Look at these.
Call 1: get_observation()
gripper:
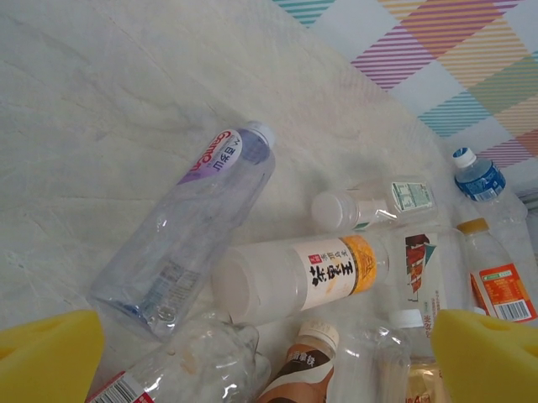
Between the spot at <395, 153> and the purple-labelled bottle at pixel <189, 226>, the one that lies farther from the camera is the spot at <395, 153>.
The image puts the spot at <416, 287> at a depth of 35.5 centimeters.
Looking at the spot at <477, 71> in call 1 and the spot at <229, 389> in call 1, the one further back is the spot at <477, 71> in call 1.
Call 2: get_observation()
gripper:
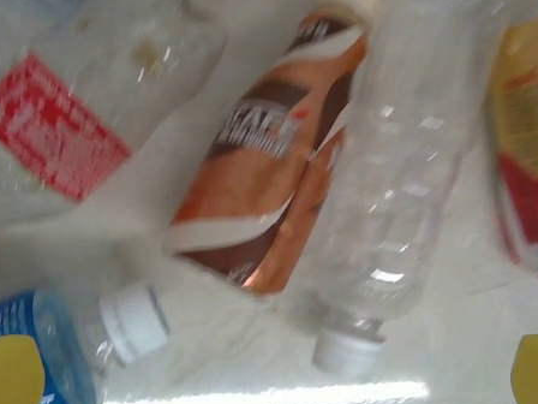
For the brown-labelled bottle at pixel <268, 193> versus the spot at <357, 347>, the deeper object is the spot at <357, 347>.
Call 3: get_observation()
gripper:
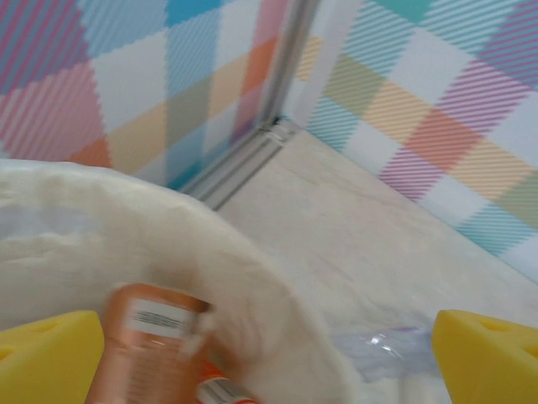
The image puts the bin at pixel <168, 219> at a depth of 16.6 centimeters.
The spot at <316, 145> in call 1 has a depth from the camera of 37.6 centimeters.
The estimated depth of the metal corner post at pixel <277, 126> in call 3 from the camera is 68.0 centimeters.
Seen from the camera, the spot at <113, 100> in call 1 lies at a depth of 24.8 centimeters.
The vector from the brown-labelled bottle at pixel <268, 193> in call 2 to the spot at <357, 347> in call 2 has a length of 8.8 centimeters.
